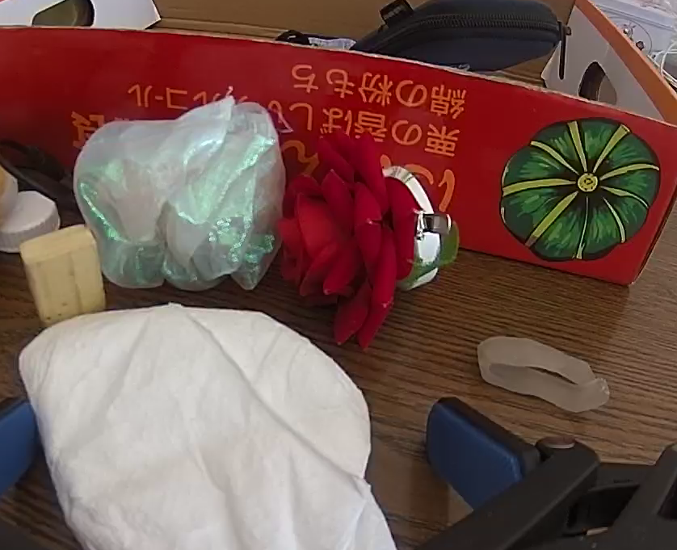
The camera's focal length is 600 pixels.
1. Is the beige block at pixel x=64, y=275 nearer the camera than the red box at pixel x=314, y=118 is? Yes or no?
Yes
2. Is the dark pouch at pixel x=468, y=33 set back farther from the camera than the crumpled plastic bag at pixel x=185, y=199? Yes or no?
Yes
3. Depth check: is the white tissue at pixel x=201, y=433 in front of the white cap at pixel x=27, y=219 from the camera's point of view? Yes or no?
Yes
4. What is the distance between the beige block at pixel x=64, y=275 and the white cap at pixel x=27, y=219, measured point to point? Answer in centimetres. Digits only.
5.5
